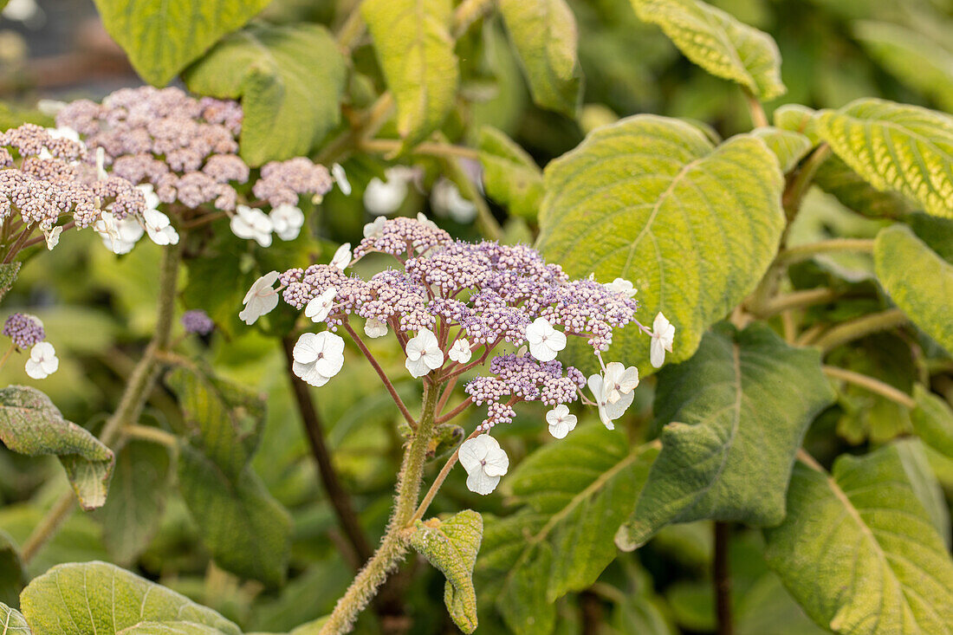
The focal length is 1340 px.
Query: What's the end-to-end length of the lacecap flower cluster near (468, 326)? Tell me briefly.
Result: Roughly 17 centimeters.
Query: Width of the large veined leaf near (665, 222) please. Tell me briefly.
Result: The large veined leaf near (665, 222): about 12 centimeters.
